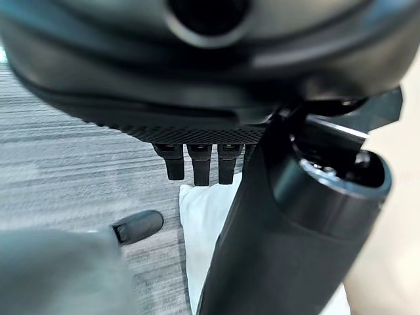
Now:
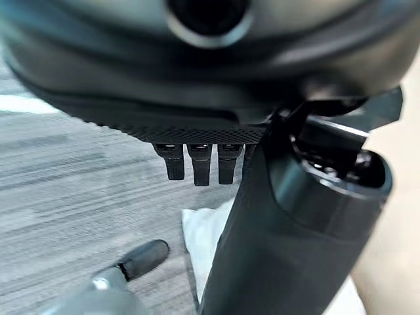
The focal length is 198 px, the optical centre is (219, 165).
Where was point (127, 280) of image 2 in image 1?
[120, 244]
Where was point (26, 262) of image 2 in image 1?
[25, 214]
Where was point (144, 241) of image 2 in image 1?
[140, 210]
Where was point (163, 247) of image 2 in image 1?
[158, 217]
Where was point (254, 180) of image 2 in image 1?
on the gripper
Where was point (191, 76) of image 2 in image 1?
on the gripper
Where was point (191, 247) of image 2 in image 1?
[185, 221]
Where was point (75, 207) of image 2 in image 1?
[77, 168]
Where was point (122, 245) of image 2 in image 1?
[118, 211]
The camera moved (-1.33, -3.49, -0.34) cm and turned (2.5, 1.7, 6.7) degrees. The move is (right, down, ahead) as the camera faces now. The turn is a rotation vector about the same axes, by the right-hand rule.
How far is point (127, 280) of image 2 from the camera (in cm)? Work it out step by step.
Same point in image 1: (120, 244)
Lens distortion: small
With the camera's turn undone = (120, 244) rotated by (-2.5, -1.7, -6.7) degrees = (121, 267)
Parallax in y = 267 − 280 = -13 px
Pixels from centre = 267 − 165 = 102 px
Depth = (focal length × move down − pixels from centre × move ahead) / parallax = (198 × (-3.49) − 102 × (-0.34)) / (-13) = (-691.02 − (-34.68)) / (-13) = -656.34 / (-13) = 50.5 cm
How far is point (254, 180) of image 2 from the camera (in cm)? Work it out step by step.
Same point in image 1: it moves with the camera, so can't triangulate
Depth by eye ≈ 7.2 cm
